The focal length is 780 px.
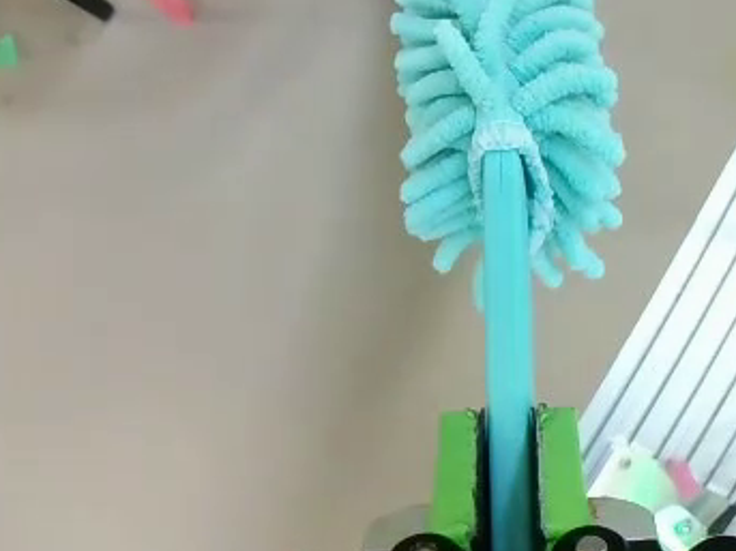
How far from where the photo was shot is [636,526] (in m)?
0.112

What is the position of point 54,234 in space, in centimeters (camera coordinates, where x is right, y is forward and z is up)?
(-20.3, 47.6, 2.4)

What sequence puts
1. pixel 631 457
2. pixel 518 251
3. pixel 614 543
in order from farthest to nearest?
pixel 631 457
pixel 518 251
pixel 614 543

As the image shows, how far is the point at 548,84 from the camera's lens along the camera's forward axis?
171 millimetres

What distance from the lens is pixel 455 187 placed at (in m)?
0.181

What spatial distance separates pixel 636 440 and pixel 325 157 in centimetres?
37.1

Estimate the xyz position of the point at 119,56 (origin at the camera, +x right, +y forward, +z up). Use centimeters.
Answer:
(-16.1, 46.7, 13.6)

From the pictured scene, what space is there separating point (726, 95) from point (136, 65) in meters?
0.388

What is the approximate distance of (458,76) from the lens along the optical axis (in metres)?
0.174

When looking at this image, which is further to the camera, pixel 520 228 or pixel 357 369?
pixel 357 369

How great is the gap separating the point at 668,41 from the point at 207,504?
0.430 metres

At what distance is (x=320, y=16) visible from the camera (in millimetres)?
467

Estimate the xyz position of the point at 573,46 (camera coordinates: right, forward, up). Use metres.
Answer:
(0.047, 0.171, 0.053)

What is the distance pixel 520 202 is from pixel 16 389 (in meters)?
0.429

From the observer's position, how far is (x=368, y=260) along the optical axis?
1.575 ft

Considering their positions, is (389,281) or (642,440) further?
(642,440)

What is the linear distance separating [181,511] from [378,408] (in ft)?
0.491

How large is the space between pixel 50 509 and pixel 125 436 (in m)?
0.082

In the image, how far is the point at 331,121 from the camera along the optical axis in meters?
0.473

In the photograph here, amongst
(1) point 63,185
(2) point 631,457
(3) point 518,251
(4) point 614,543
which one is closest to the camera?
(4) point 614,543

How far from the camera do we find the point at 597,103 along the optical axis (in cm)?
17.5

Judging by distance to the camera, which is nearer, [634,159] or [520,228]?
[520,228]

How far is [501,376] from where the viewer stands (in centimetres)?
14.5
